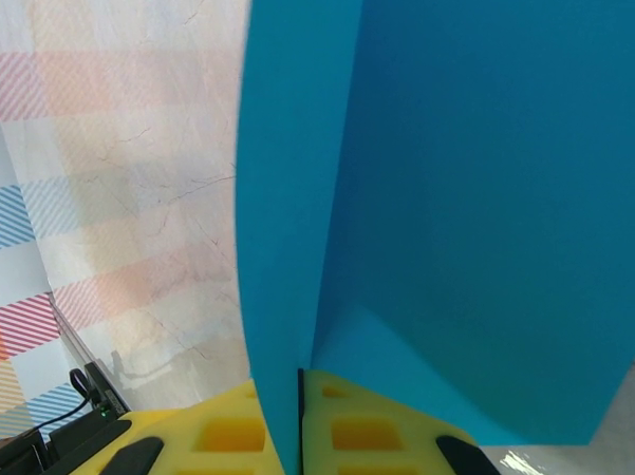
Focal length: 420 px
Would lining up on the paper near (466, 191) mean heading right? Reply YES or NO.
YES
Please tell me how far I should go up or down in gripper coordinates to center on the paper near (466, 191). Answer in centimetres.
4.5 centimetres up.
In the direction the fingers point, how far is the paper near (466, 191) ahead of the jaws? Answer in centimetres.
0.8 centimetres.
